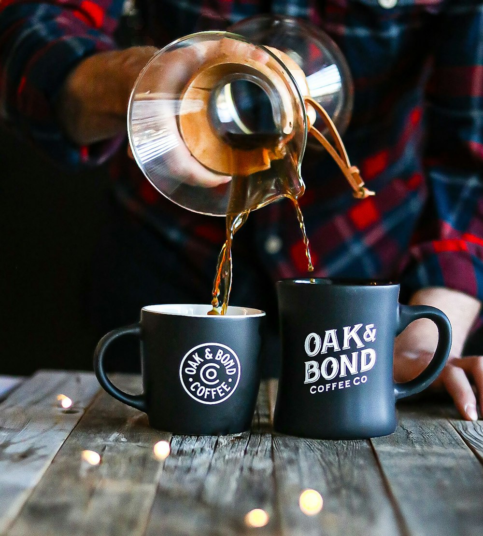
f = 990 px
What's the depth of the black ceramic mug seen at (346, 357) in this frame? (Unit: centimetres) Around 65.1 centimetres.
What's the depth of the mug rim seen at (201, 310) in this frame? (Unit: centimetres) Around 74.5 centimetres.
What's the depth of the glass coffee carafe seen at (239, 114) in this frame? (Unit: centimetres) Around 73.0 centimetres.
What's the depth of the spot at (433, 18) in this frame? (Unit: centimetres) Around 94.7 centimetres.
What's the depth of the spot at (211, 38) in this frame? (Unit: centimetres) Around 66.0 centimetres.
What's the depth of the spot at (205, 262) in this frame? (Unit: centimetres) Around 99.6 centimetres.
